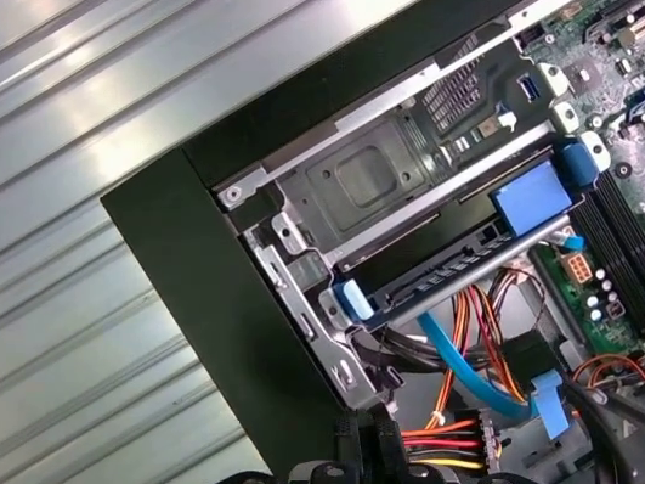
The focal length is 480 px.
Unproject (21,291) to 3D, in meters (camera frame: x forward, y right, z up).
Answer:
(0.357, -0.222, -0.036)

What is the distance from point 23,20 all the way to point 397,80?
0.311m

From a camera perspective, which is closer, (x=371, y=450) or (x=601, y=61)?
(x=371, y=450)

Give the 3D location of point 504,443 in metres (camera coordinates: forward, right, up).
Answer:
(0.294, 0.115, -0.126)

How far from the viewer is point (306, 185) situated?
13.71 inches

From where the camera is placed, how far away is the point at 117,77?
1.156ft

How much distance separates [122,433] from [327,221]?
0.219 meters

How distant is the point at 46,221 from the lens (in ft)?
1.169

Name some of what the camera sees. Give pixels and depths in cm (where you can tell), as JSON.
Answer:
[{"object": "disk", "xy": [458, 273], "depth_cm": 20.6}, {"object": "wires", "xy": [434, 442]}, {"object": "blue data cable", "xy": [467, 371]}]

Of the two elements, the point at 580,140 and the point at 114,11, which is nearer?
the point at 580,140

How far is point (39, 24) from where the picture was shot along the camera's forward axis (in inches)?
13.77

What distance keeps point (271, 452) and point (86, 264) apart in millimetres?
243

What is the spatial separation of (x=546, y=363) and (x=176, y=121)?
11.86 inches

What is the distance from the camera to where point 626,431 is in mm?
289

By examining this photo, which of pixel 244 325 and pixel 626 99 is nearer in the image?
pixel 244 325

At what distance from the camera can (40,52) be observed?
1.151ft

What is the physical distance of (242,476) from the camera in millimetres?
102

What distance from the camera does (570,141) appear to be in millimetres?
195
